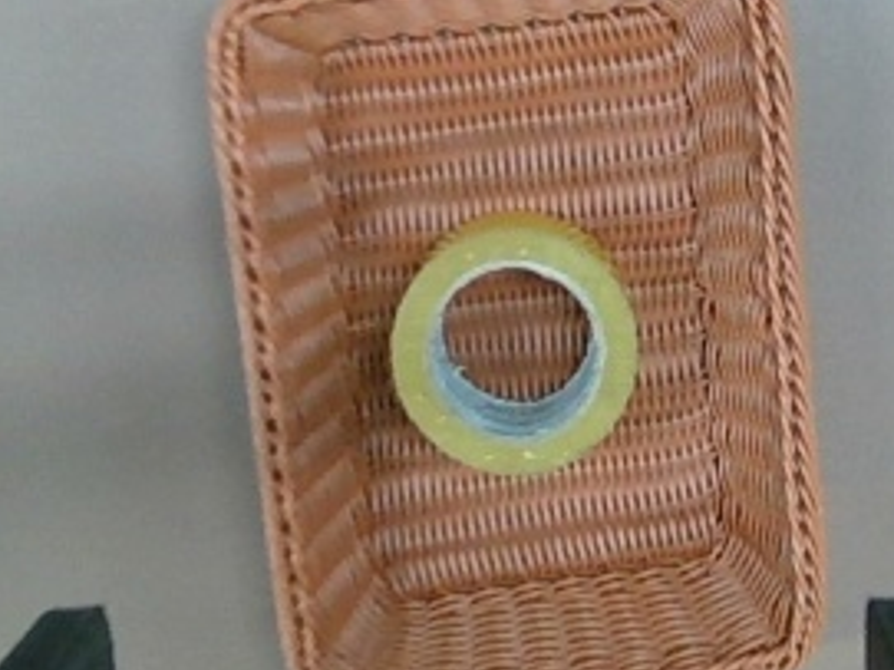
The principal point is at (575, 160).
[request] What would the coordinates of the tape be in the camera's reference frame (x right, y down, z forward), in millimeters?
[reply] (-39, 123, 574)
